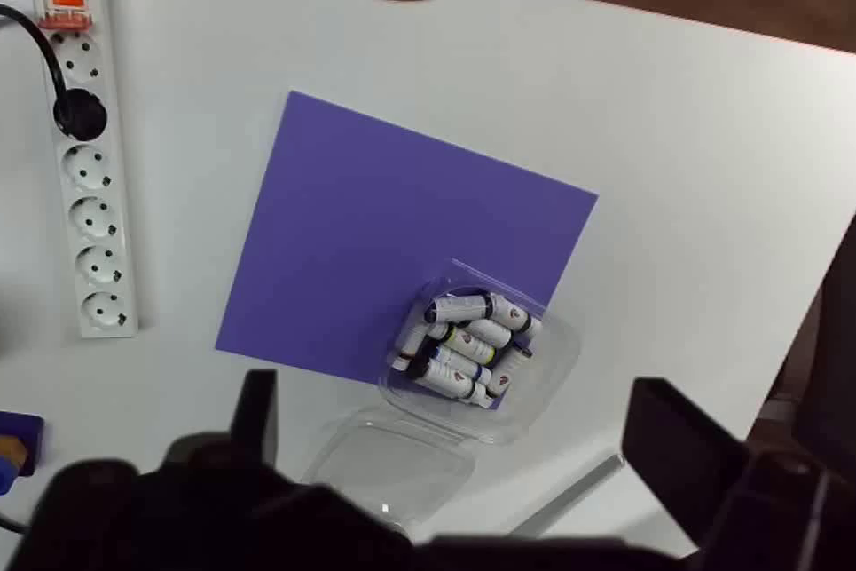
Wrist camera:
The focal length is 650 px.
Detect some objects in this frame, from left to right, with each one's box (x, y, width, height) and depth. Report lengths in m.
1. white power strip: [35, 0, 103, 337], 0.538 m
2. black power plug: [53, 89, 54, 52], 0.510 m
3. purple paper sheet: [216, 92, 381, 291], 0.616 m
4. clear plastic container: [303, 260, 277, 271], 0.750 m
5. small white bottle: [399, 323, 33, 35], 0.657 m
6. small white bottle: [405, 358, 71, 41], 0.654 m
7. small white bottle: [423, 294, 69, 29], 0.622 m
8. small white bottle: [458, 319, 55, 30], 0.670 m
9. small white bottle: [487, 345, 45, 54], 0.692 m
10. small white bottle: [488, 293, 42, 39], 0.667 m

